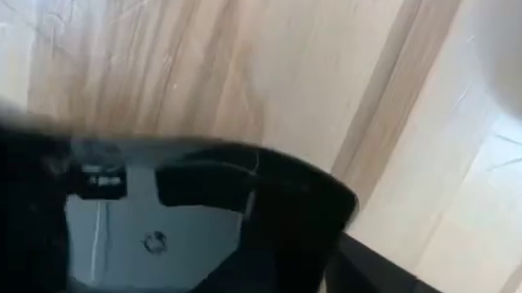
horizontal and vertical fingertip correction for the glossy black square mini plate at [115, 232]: Left 51 millimeters, then up 4 millimeters.
